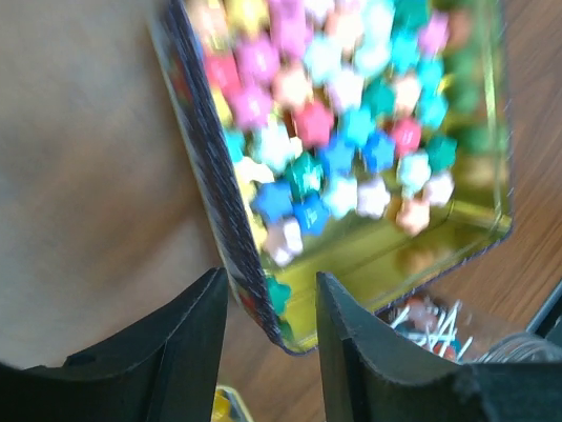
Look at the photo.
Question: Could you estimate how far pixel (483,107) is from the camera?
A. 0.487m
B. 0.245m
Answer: B

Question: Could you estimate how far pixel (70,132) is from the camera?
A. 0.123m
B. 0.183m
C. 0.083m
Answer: B

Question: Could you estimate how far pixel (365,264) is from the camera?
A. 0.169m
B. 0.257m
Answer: B

